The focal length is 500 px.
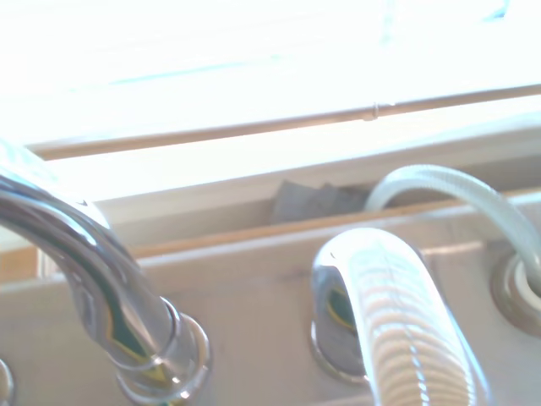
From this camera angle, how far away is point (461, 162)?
0.448 metres

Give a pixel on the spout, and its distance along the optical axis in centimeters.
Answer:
(126,313), 20.1 centimeters

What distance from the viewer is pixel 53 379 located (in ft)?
0.879

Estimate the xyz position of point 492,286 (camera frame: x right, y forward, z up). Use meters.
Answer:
(0.117, 0.278, -0.044)

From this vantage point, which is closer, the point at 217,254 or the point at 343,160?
the point at 217,254

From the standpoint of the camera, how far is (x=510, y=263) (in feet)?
0.902

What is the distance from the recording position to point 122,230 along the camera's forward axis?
45.2 centimetres

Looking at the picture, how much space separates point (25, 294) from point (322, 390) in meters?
0.173

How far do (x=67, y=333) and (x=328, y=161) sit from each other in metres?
0.249

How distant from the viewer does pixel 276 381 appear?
260 mm

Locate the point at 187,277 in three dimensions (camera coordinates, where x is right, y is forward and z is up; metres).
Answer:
(-0.052, 0.292, -0.041)

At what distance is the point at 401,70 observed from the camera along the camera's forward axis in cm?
41.6

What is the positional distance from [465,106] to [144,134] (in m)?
0.259

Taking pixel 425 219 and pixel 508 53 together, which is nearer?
pixel 425 219

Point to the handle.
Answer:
[385,322]

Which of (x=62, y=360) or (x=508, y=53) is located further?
(x=508, y=53)

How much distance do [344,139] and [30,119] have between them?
0.251 metres

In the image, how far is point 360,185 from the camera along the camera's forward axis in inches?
17.69

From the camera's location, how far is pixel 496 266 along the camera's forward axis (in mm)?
282
